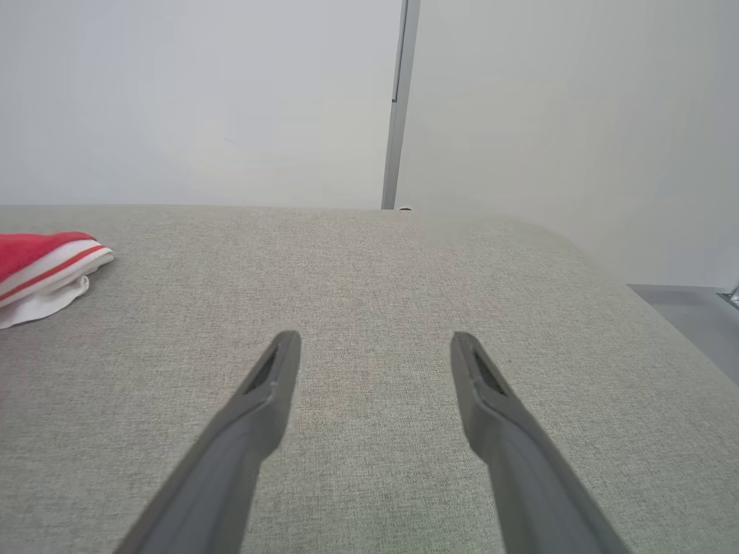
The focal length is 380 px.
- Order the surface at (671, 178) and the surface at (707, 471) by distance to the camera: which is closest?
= surface at (707, 471)
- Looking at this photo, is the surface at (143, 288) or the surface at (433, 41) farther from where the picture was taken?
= surface at (433, 41)
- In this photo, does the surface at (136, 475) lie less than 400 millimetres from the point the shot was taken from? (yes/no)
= Yes
